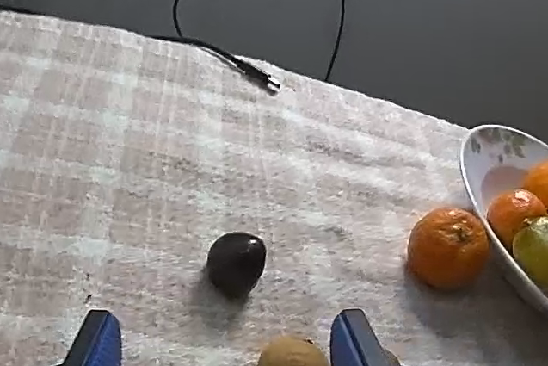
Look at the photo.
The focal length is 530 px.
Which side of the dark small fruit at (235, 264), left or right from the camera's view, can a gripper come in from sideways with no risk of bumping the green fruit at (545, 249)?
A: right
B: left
B: left
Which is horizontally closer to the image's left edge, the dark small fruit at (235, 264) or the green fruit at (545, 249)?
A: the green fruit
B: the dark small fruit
B: the dark small fruit
